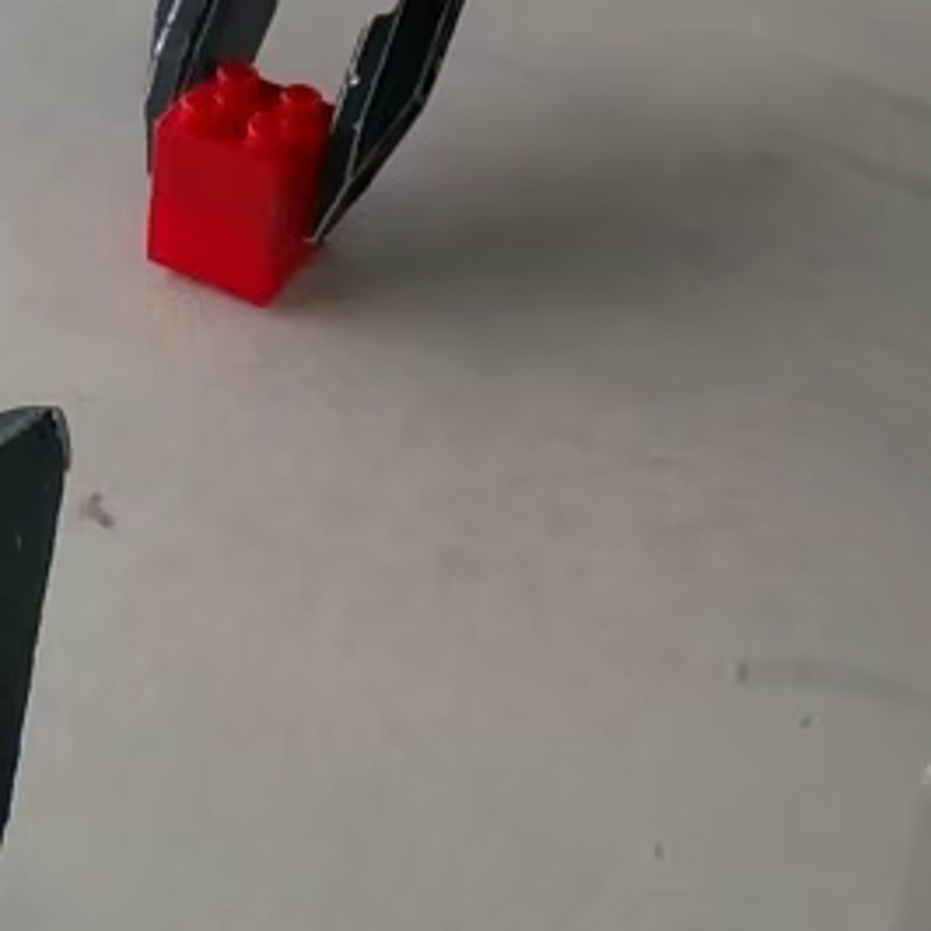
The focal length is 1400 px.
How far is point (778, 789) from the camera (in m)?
0.22
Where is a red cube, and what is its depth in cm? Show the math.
Pixel: (239, 183)
Endpoints: (215, 288), (253, 64)
Size in the image = sqrt((253 - 215)^2 + (288 - 64)^2) = 227 px
Physical size ≈ 4.7 cm
Distance = focal length * physical size / size in the image = 1400 * 4.7 / 227 = 29.0 cm
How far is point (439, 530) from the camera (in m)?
0.25
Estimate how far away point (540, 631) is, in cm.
23.9
